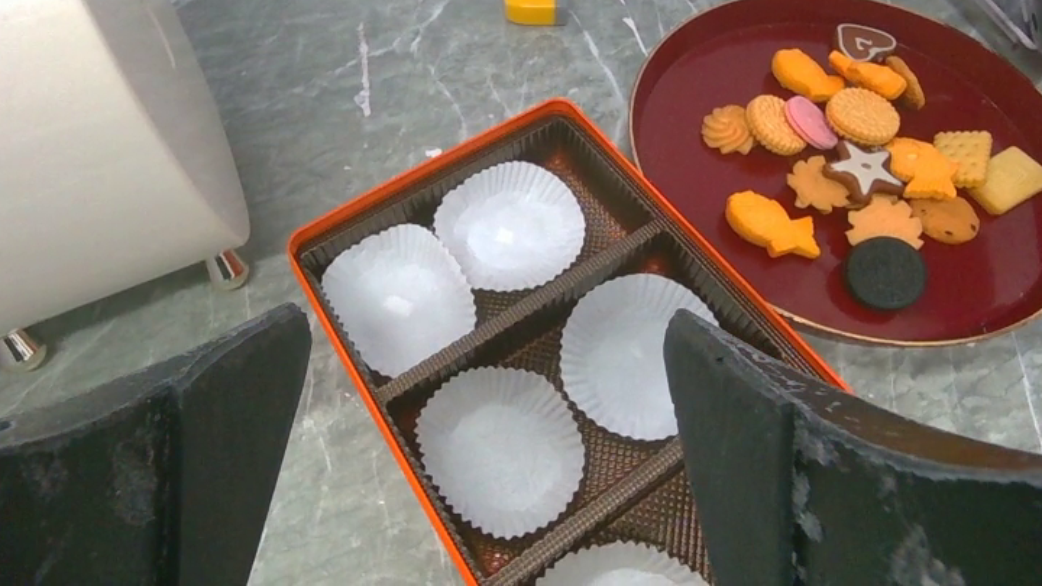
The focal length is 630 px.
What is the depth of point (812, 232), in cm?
40.5
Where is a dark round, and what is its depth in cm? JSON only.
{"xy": [883, 266], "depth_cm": 37.6}
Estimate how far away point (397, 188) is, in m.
0.376
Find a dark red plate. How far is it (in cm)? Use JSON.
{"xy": [1003, 275], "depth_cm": 39.2}
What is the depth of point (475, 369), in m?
0.337
